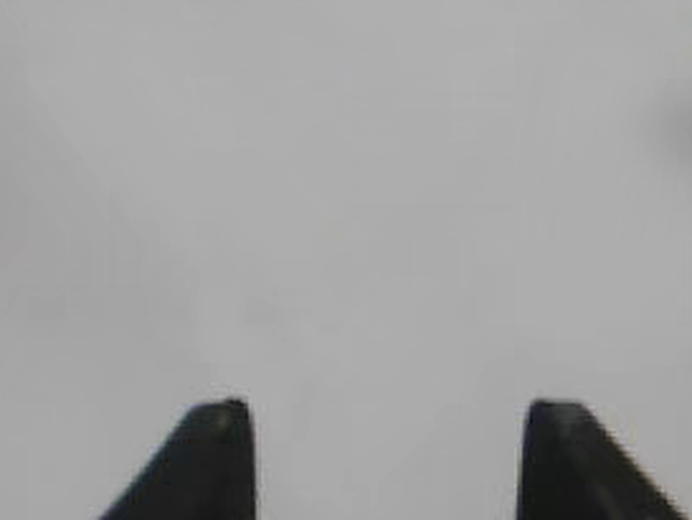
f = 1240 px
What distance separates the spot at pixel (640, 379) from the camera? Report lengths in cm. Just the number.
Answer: 27.9
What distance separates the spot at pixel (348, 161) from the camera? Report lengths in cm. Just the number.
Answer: 31.9
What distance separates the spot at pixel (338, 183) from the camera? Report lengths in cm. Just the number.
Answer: 31.6
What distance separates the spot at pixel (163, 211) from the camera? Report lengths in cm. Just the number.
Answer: 32.0
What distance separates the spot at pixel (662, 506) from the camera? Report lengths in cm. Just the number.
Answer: 9.7
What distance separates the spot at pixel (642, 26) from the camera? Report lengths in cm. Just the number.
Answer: 32.4
